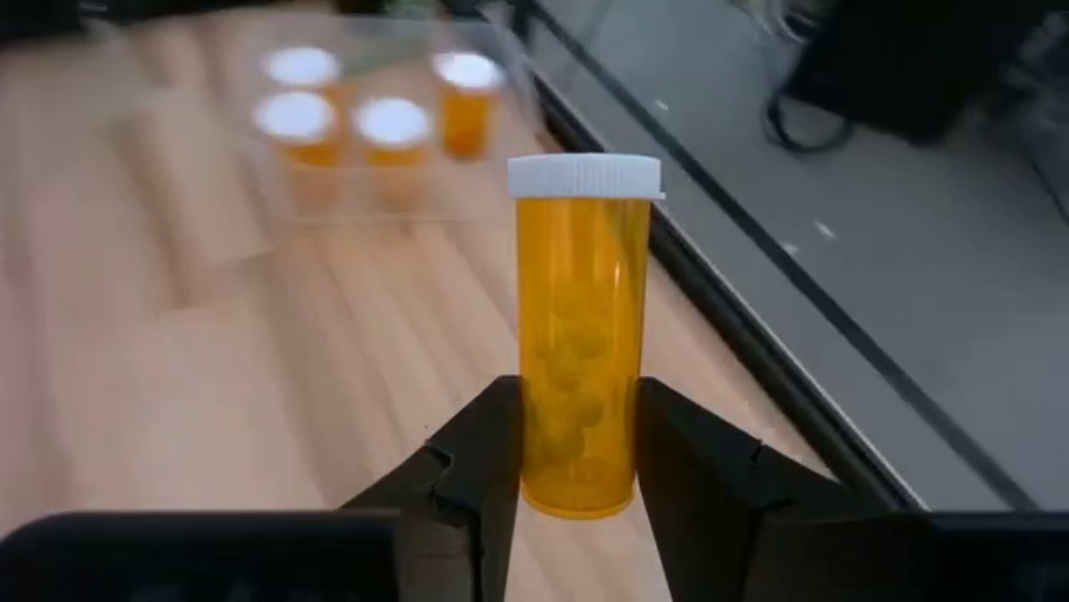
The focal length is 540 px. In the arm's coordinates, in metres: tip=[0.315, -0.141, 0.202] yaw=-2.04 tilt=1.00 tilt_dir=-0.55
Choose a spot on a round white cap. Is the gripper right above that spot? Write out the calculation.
Round white cap: at (303, 66)
Going straight down, the gripper lands at: (582, 394)
Offset right in the picture ≈ -0.160 m
Offset up in the picture ≈ 0.314 m
Picture right, in the arm's axes = (cos(yaw), sin(yaw)) = (cos(-2.04), sin(-2.04)) = (-0.452, -0.892)
Picture up, in the arm's axes = (-sin(yaw), cos(yaw)) = (0.892, -0.452)
Move = offset right · picture right + offset up · picture up = -0.160 · (-0.452, -0.892) + 0.314 · (0.892, -0.452) = (0.352, 0.001) m
Target = tip + move = (0.315, -0.141) + (0.352, 0.001) = (0.667, -0.140) m
Length of the move = √(0.352² + 0.001²) = 0.352 m
Lined up (within 0.02 m)? 0.352 ≥ 0.02, so no
